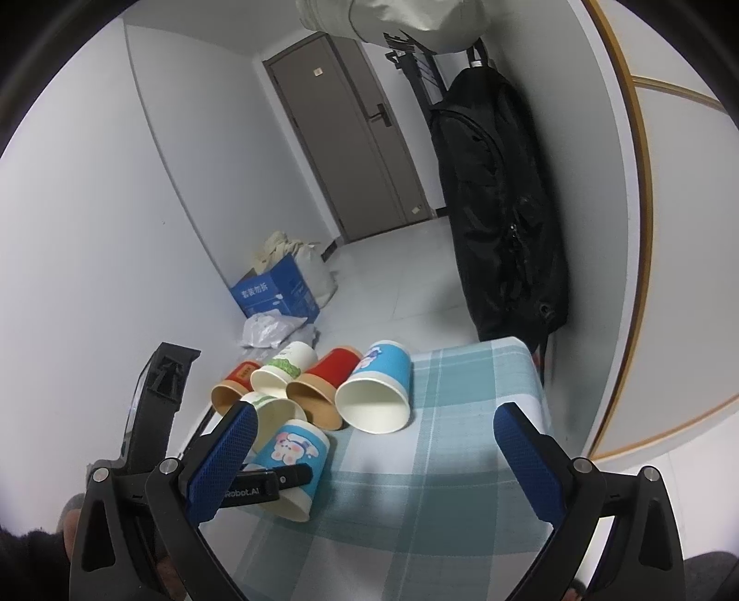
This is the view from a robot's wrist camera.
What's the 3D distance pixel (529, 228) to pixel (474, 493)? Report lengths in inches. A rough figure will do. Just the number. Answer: 12
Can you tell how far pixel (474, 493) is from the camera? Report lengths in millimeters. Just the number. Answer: 177
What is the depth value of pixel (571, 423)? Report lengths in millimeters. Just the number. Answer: 403
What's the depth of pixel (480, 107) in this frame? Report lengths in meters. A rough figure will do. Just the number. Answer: 0.25
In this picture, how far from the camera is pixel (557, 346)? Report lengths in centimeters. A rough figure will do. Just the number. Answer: 47
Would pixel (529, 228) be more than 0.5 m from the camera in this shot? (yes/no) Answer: no
